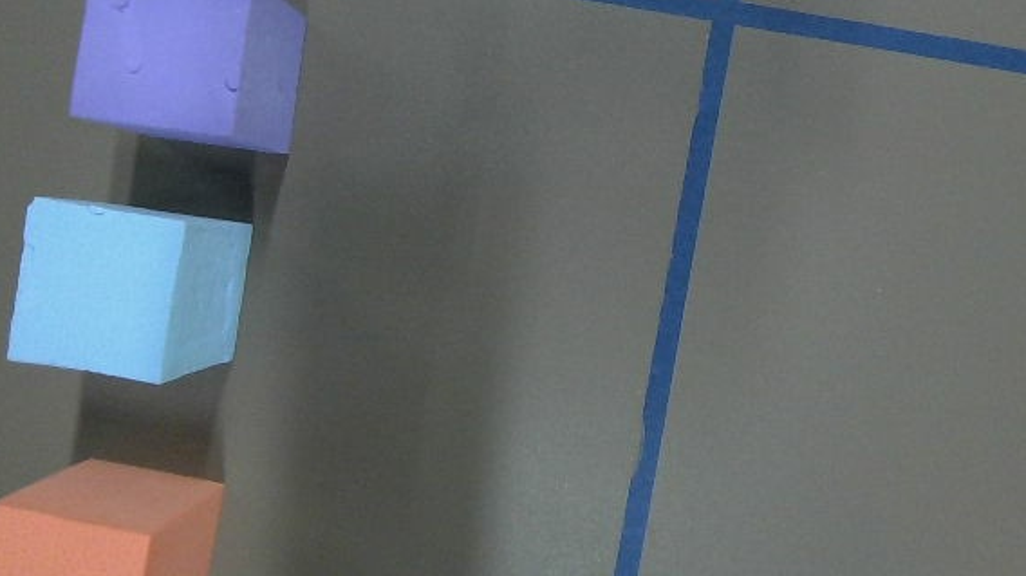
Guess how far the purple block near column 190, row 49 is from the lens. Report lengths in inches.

12.0 in

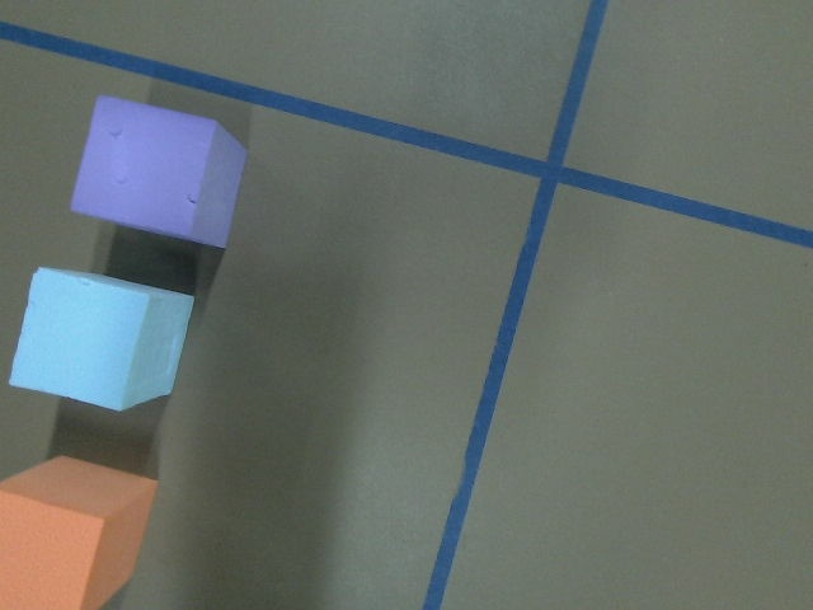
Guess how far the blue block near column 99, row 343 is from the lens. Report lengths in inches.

11.1 in

